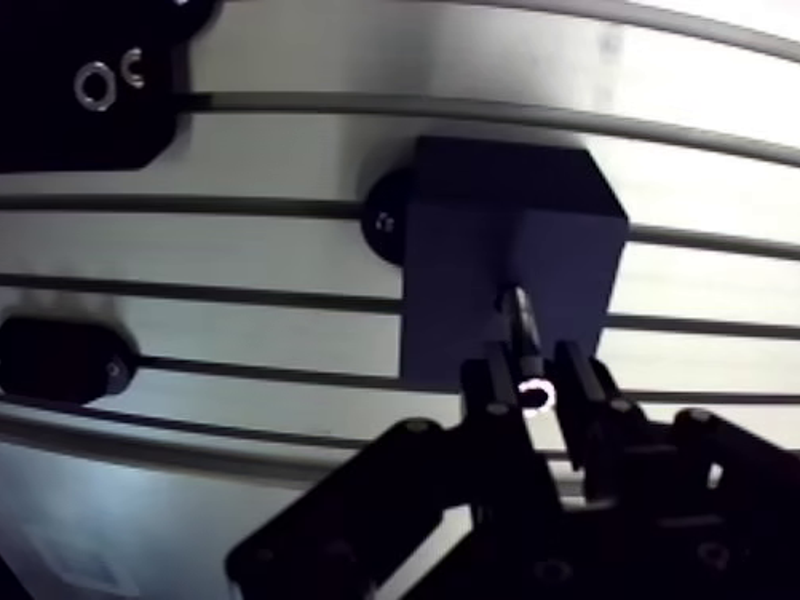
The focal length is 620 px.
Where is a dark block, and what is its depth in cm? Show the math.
Pixel: (518, 219)
Edges: (405, 261), (614, 277)
Apparent size = sqrt((614 - 405)^2 + (277 - 261)^2) = 210 px
Actual size ≈ 7.3 cm
Distance = focal length * actual size / apparent size = 620 * 7.3 / 210 = 21.6 cm
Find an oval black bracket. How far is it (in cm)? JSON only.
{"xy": [67, 359], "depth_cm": 30.9}
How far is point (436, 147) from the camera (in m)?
0.241
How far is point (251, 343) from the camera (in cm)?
31.8
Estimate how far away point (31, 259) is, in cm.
29.2
